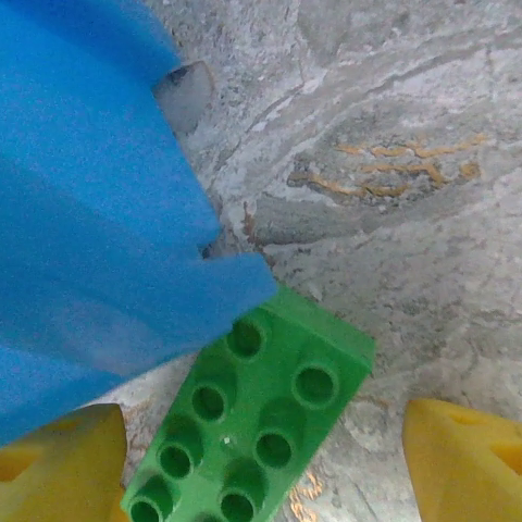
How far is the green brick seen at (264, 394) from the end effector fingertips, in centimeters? 1.1 cm
